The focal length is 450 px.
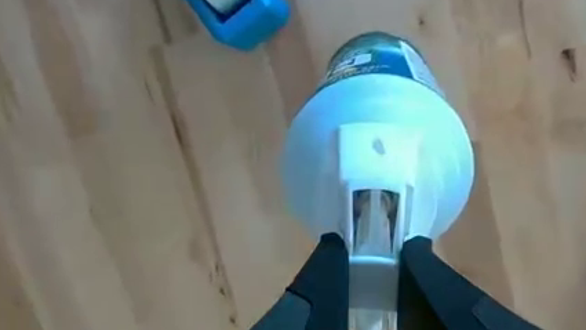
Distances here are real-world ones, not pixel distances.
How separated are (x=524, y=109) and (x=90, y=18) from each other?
1.066 feet

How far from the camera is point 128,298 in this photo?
1.282 feet

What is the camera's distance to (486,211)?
1.039 feet

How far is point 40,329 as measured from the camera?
414 millimetres

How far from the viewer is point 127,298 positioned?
39.1 centimetres

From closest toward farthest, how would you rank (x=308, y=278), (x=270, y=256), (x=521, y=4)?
1. (x=308, y=278)
2. (x=521, y=4)
3. (x=270, y=256)

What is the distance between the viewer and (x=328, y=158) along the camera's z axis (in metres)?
0.127

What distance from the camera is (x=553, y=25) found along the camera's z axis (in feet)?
0.944

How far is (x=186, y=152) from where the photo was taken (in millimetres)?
357

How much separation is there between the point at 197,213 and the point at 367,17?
0.197m

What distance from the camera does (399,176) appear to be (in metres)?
0.111

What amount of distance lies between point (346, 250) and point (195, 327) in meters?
0.325

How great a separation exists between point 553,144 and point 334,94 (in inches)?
9.29

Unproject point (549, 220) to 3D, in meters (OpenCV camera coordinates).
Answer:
(0.188, 0.040, 0.308)

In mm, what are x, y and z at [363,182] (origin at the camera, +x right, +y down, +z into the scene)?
(17, 4, 109)

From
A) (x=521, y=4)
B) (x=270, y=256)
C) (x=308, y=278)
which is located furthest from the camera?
(x=270, y=256)

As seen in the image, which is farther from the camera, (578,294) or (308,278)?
(578,294)

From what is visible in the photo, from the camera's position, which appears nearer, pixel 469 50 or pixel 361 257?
pixel 361 257

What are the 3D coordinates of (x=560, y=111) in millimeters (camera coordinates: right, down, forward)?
(186, -38, 295)

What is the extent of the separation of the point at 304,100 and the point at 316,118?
0.197 meters

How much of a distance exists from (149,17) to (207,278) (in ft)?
0.674

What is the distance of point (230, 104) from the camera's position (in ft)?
1.128

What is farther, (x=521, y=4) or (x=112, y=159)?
(x=112, y=159)
